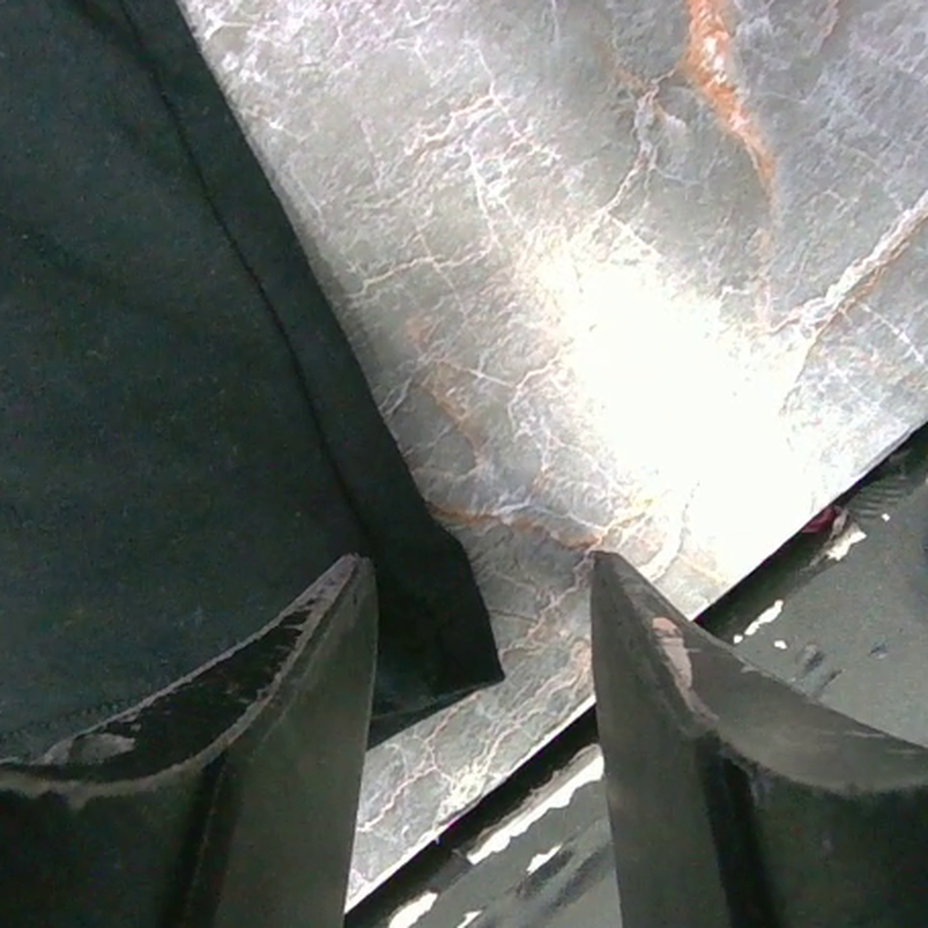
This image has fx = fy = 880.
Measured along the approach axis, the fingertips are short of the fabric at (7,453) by 1.6 cm.
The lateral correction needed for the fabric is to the left.
